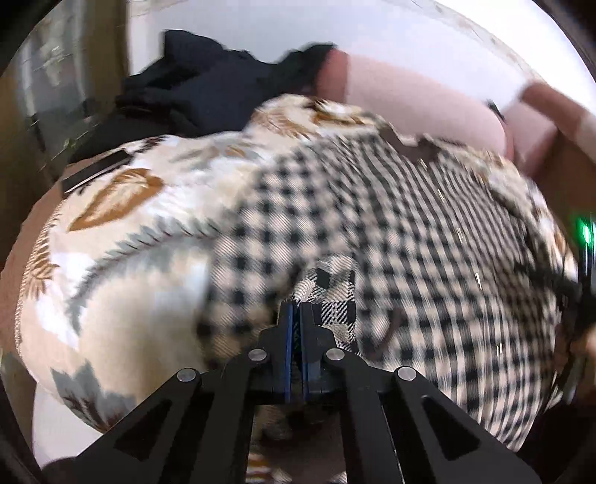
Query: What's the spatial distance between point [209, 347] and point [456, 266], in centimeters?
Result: roughly 27.6 cm
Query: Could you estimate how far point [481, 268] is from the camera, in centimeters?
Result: Looks like 23.1 cm.
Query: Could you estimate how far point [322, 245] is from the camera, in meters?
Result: Maybe 0.213 m.
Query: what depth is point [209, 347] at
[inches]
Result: Close to 5.9 in.
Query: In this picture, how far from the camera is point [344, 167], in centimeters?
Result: It's 29.5 cm away.
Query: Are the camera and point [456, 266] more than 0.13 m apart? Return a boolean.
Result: True
